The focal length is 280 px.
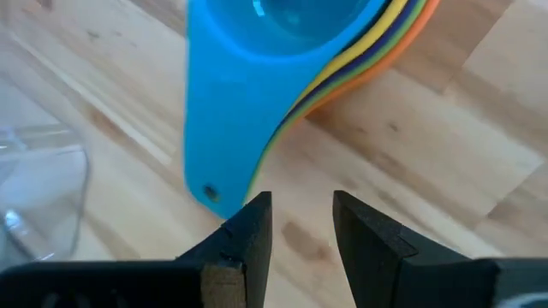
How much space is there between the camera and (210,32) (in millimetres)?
83

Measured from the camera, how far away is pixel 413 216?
0.464 feet

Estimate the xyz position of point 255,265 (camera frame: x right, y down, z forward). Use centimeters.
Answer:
(-0.6, 2.7, 6.9)

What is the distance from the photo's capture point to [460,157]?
0.127 metres

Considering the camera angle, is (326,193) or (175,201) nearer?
(326,193)

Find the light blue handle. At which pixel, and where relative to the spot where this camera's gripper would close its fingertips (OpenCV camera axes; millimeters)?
(222, 120), offset (-30, -30, -16)

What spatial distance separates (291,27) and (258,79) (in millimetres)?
73

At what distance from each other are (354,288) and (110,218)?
9.43 inches

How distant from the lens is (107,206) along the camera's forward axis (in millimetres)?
245

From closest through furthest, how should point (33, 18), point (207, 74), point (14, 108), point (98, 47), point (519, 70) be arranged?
1. point (207, 74)
2. point (519, 70)
3. point (98, 47)
4. point (33, 18)
5. point (14, 108)

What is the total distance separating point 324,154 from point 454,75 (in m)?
0.070

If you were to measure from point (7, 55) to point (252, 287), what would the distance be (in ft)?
1.103

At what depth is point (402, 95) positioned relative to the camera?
0.132 meters

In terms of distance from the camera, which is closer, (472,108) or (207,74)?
(207,74)

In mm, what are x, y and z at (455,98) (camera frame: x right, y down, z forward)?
(79, -25, 123)

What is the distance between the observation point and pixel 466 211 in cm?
13.1

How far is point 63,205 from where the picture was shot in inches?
10.63

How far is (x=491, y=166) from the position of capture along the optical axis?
0.123 metres
